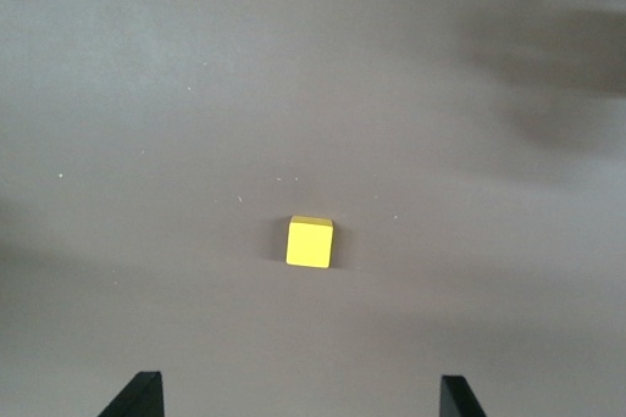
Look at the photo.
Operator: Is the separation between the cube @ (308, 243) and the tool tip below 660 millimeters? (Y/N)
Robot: Y
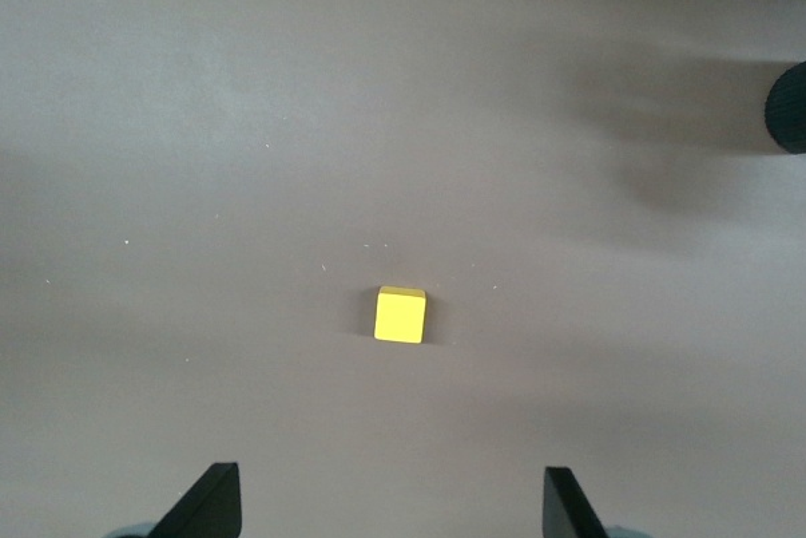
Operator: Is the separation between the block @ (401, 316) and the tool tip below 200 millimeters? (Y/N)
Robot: N
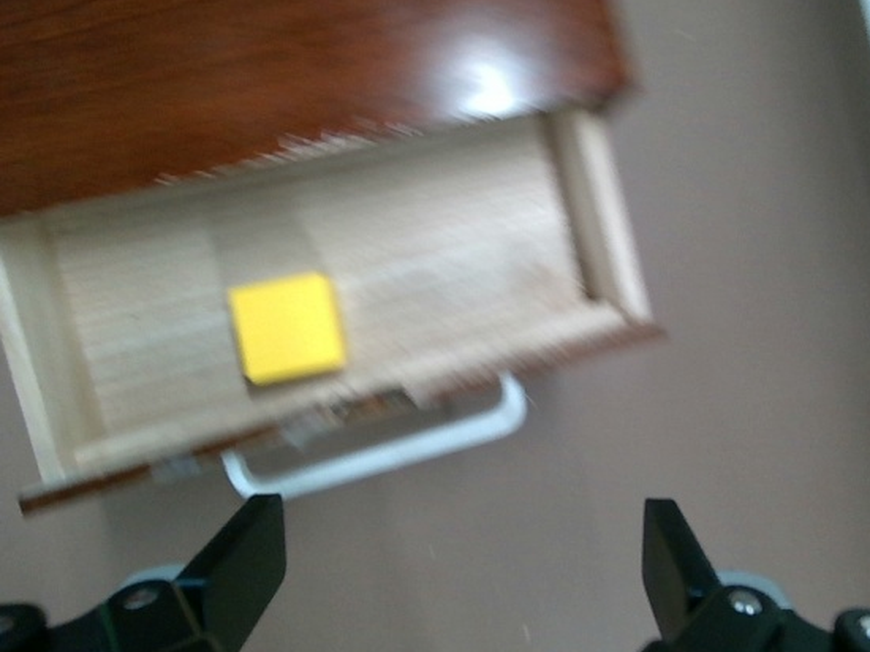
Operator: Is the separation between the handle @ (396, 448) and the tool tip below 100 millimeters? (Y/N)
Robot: N
